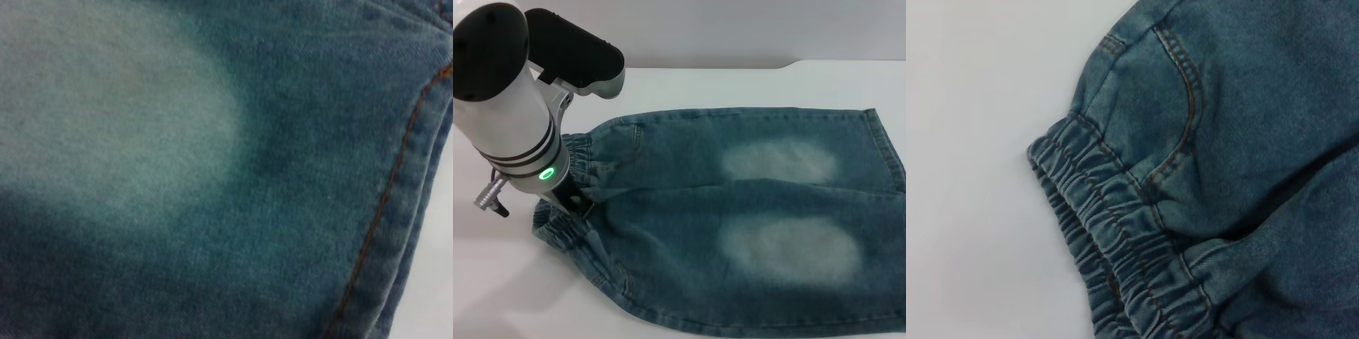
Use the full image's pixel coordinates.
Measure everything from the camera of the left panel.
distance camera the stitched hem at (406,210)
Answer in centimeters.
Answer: 20.0 centimetres
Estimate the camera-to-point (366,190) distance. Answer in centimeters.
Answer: 20.0 centimetres
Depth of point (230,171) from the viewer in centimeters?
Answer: 19.0 centimetres
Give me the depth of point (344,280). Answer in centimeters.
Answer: 19.0 centimetres
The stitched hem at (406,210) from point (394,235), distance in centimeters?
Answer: 1.2 centimetres
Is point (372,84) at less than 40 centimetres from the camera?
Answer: yes
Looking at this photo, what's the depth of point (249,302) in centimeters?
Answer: 18.0 centimetres
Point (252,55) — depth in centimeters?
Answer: 19.6 centimetres
